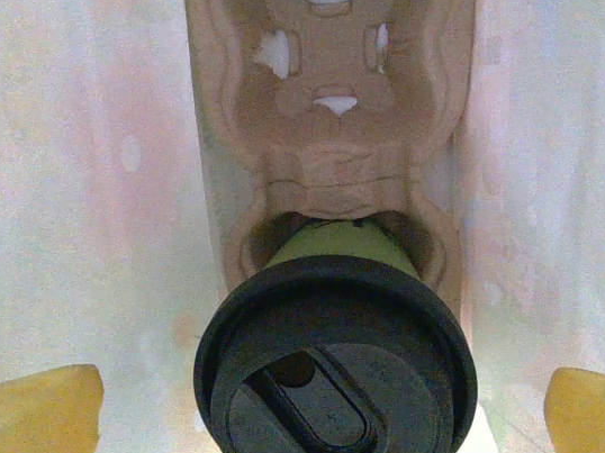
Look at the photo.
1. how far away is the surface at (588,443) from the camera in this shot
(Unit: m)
0.078
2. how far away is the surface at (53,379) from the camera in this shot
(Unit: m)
0.087
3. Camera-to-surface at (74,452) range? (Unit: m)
0.088
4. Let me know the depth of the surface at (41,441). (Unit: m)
0.077
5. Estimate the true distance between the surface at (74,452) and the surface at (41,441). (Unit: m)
0.013
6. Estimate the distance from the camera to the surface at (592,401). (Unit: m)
0.077
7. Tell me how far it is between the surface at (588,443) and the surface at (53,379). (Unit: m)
0.102
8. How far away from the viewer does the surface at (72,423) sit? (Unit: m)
0.086
